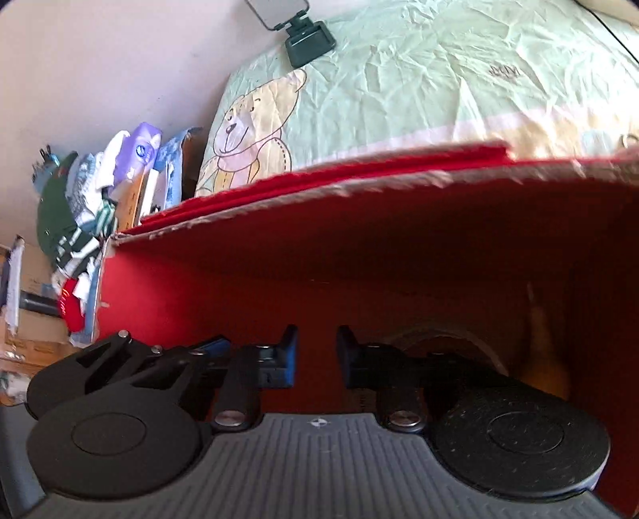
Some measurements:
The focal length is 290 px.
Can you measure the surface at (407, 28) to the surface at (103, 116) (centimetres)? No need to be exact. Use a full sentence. In the real scene, the surface at (407, 28) and the surface at (103, 116) are separated by 64cm, point to point.
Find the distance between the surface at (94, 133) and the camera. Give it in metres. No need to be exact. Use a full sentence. In camera coordinates, the surface at (94, 133) has a depth of 0.52m.
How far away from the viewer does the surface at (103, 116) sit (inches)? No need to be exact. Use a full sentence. From the lens, the surface at (103, 116) is about 19in away.
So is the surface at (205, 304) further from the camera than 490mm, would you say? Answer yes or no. no
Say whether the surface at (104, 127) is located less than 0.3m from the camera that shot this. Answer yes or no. no
